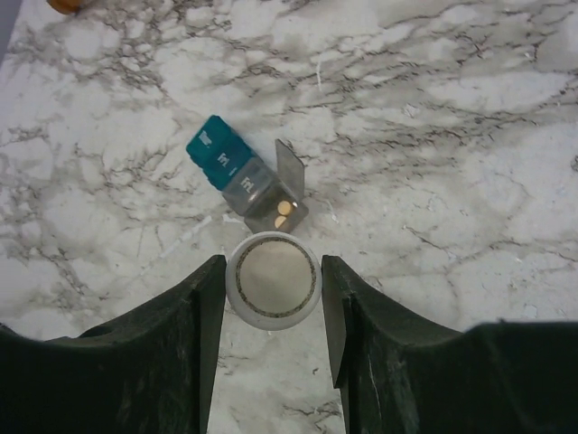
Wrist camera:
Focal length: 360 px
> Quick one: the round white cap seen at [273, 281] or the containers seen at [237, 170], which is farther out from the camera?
containers
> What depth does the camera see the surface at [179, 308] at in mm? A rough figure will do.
89
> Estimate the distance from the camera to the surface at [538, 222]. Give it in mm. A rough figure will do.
195
